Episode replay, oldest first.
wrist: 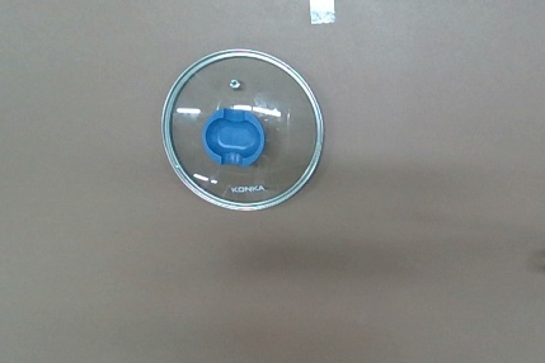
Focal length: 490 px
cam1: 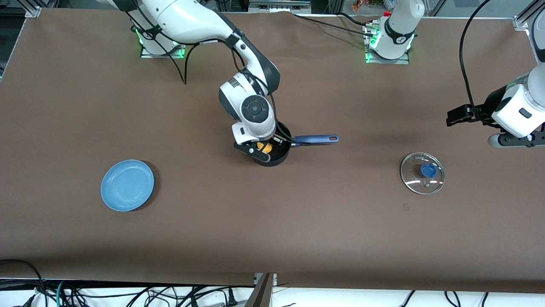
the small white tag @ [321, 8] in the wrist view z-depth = 499 mm
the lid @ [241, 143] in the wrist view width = 170 mm
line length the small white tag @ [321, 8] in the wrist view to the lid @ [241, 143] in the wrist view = 160 mm
